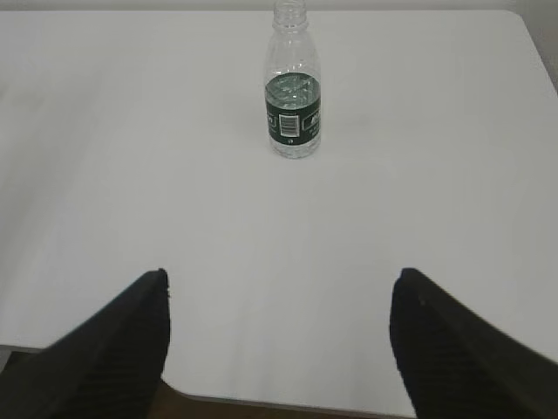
**What's the distance to pixel (108, 65) from the camera position?
A. 0.38 meters
B. 0.63 meters**
B.

**How far into the scene is pixel (333, 284), counting from the camera?
A. 0.77 meters
B. 0.39 meters**
B.

**Guess how far pixel (36, 16) is from the lens.
A. 1.08 meters
B. 0.72 meters
C. 0.48 meters**
B.

**Say the depth of pixel (328, 314).
A. 0.75 meters
B. 0.53 meters
C. 1.06 meters
D. 0.38 meters**
D.

**Pick the farther one: pixel (282, 331) or pixel (105, 390).
A. pixel (105, 390)
B. pixel (282, 331)**
B.

